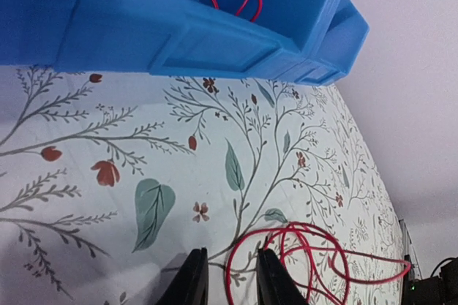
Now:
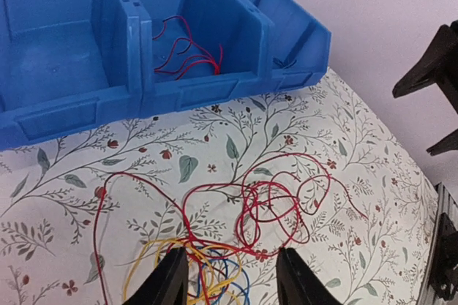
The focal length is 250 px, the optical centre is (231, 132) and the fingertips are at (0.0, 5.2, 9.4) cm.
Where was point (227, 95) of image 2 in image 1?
[245, 67]
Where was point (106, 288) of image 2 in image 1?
out of view
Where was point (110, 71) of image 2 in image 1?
out of view
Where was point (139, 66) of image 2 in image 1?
out of view
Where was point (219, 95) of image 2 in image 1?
[236, 63]
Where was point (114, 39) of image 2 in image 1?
out of view
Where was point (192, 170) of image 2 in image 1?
[163, 216]
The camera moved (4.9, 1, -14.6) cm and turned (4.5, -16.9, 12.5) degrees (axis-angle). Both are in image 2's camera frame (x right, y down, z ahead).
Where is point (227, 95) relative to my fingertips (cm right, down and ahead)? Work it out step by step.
Match in image 1: (245, 67)
Lens distortion: small
Corrected for the turn = (245, 67) rotated by (-4.5, 16.9, -12.5) degrees = (308, 75)
Parallax in x = 308 − 227 = 81 px
Pixels from centre = 308 − 231 = 77 px
Depth = (focal length × move right − pixels from centre × move ahead) ÷ parallax = (250 × 4.9 − 77 × (-14.6)) ÷ 81 = (1225 − (-1124.2)) ÷ 81 = 2349.2 ÷ 81 = 29.0 cm
Right of the camera = (x − centre x) × depth ÷ focal length = (227 − 231) × 29.0 ÷ 250 = -0.5 cm
Down from the camera = (y − centre y) × depth ÷ focal length = (95 − 132) × 29.0 ÷ 250 = -4.3 cm
Offset = (right, down, depth) − fingertips = (-0.5, -4.3, 29.0) − (0.0, 5.2, 9.4) = (-0.5, -9.5, 19.6) cm
Would the fingertips close on that exact spot? no
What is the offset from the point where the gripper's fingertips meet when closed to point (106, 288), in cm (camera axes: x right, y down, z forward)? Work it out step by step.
Match in image 1: out of view, so can't triangulate
Depth ≈ 15.1 cm
Right of the camera ≈ -9.7 cm
Down from the camera ≈ 12.1 cm
Offset = (right, down, depth) − fingertips = (-9.7, 12.1, 15.1) − (0.0, 5.2, 9.4) = (-9.7, 6.9, 5.7) cm
Would the fingertips close on that exact spot? no
